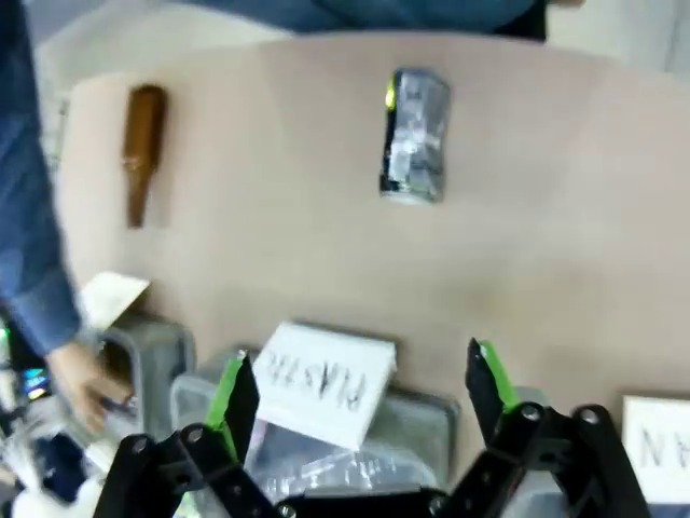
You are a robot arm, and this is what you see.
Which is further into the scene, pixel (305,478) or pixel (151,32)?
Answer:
pixel (151,32)
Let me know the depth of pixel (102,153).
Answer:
approximately 0.54 m
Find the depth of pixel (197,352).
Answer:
approximately 0.49 m
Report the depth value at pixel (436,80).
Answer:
approximately 0.30 m
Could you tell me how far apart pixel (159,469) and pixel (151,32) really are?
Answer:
approximately 2.28 m
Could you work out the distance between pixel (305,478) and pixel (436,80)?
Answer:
approximately 0.40 m
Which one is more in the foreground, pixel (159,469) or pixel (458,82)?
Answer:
pixel (159,469)
